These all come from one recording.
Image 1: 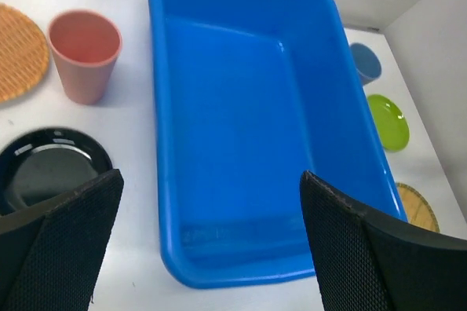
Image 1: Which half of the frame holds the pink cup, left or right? left
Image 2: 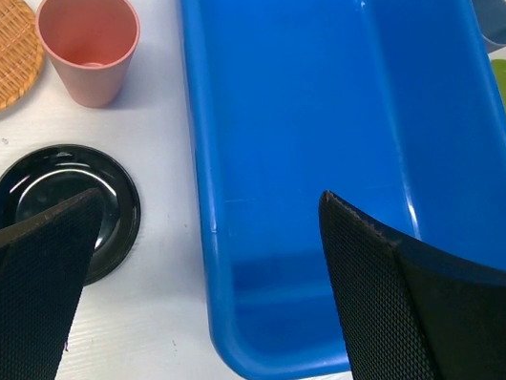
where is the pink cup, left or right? left
